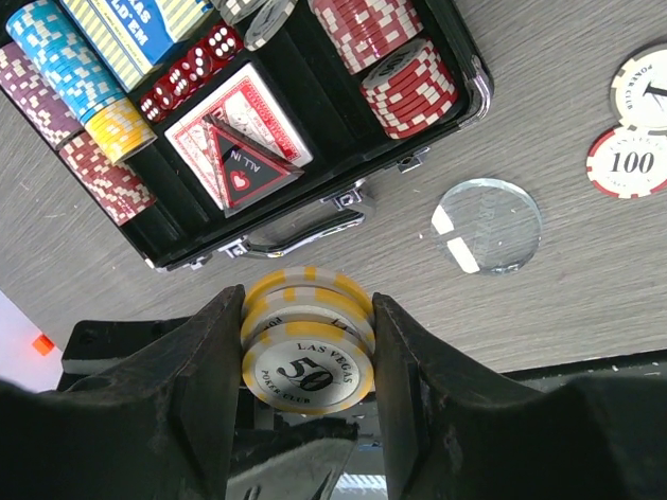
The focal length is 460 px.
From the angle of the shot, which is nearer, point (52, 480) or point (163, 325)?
point (52, 480)

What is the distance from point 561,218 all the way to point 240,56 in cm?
20.3

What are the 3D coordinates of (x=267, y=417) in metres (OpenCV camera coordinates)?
(-0.031, 0.078, 0.211)

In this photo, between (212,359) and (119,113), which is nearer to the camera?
(212,359)

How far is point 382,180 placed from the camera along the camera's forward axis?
0.29 m

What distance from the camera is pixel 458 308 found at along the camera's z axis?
0.33 meters

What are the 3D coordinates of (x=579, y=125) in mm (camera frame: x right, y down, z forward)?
(123, -62, 233)

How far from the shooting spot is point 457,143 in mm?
261

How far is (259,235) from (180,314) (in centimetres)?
16.6

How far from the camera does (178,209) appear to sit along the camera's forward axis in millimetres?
357

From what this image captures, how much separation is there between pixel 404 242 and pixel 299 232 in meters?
0.08

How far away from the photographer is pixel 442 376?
8.0cm

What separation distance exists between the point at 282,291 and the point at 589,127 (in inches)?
7.36

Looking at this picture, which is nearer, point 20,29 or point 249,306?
point 249,306

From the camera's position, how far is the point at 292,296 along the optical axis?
134 mm

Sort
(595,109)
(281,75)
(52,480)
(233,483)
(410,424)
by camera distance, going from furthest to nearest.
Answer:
1. (281,75)
2. (595,109)
3. (233,483)
4. (410,424)
5. (52,480)

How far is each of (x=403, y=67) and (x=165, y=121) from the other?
172mm

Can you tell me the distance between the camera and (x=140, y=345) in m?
0.19

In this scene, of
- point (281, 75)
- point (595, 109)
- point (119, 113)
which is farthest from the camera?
point (119, 113)

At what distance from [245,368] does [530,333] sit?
0.791ft

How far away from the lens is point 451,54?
0.698 ft

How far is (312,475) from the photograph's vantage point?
0.14 m

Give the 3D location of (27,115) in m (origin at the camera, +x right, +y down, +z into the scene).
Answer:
(-0.220, -0.096, 0.319)
